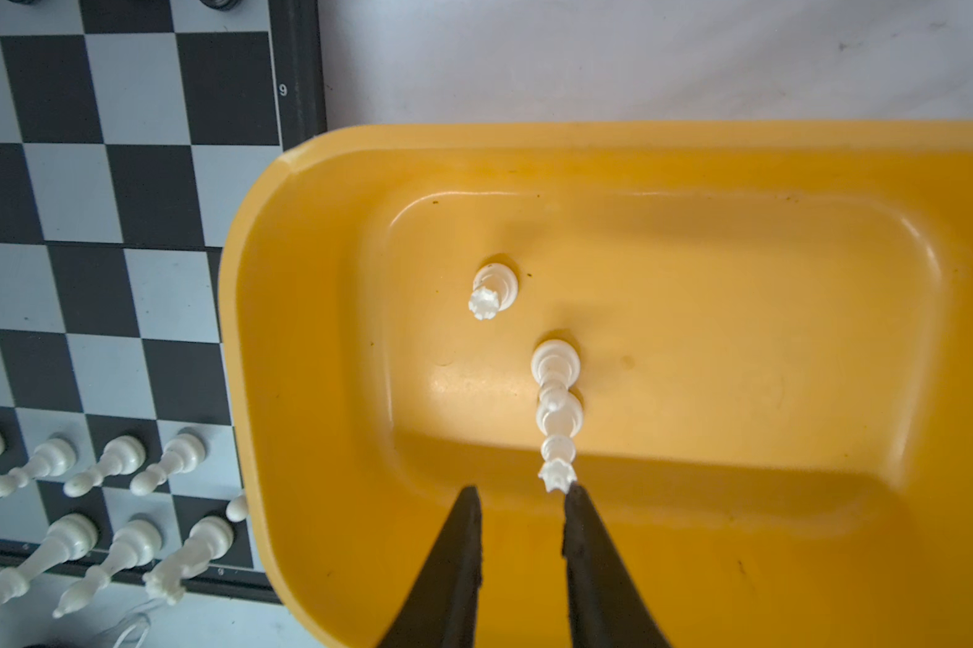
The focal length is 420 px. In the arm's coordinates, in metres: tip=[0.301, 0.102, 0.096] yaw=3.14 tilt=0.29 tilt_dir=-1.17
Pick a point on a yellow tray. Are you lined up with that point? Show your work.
Yellow tray: at (837, 301)
Going straight down, the gripper lands at: (535, 373)
Gap right in the picture ≈ 0.113 m
Gap up in the picture ≈ 0.027 m
Picture right, in the arm's axes = (cos(yaw), sin(yaw)) = (cos(3.14), sin(3.14)) = (-1.000, 0.002)
Picture up, in the arm's axes = (-sin(yaw), cos(yaw)) = (-0.002, -1.000)
Move = gap right × picture right + gap up × picture up = 0.113 × (-1.000, 0.002) + 0.027 × (-0.002, -1.000) = (-0.113, -0.027) m
Target = tip + move = (0.301, 0.102) + (-0.113, -0.027) = (0.188, 0.075) m
Length of the move = √((-0.113)² + (-0.027)²) = 0.116 m
Lined up (within 0.02 m)? 0.116 ≥ 0.02, so no
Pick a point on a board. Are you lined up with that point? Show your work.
Board: at (123, 109)
Going straight down, the gripper lands at: (535, 373)
Gap right in the picture ≈ -0.152 m
Gap up in the picture ≈ 0.094 m
Picture right, in the arm's axes = (cos(yaw), sin(yaw)) = (cos(3.14), sin(3.14)) = (-1.000, 0.002)
Picture up, in the arm's axes = (-sin(yaw), cos(yaw)) = (-0.002, -1.000)
Move = gap right × picture right + gap up × picture up = -0.152 × (-1.000, 0.002) + 0.094 × (-0.002, -1.000) = (0.152, -0.094) m
Target = tip + move = (0.301, 0.102) + (0.152, -0.094) = (0.453, 0.008) m
Length of the move = √(0.152² + (-0.094)²) = 0.179 m
Lined up (within 0.02 m)? 0.179 ≥ 0.02, so no
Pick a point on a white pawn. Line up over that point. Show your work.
White pawn: at (185, 451)
Going straight down, the gripper lands at: (535, 373)
Gap right in the picture ≈ -0.147 m
Gap up in the picture ≈ -0.036 m
Picture right, in the arm's axes = (cos(yaw), sin(yaw)) = (cos(3.14), sin(3.14)) = (-1.000, 0.002)
Picture up, in the arm's axes = (-sin(yaw), cos(yaw)) = (-0.002, -1.000)
Move = gap right × picture right + gap up × picture up = -0.147 × (-1.000, 0.002) + (-0.036) × (-0.002, -1.000) = (0.147, 0.036) m
Target = tip + move = (0.301, 0.102) + (0.147, 0.036) = (0.448, 0.138) m
Length of the move = √(0.147² + 0.036²) = 0.151 m
Lined up before moving (within 0.02 m)? 0.151 ≥ 0.02, so no
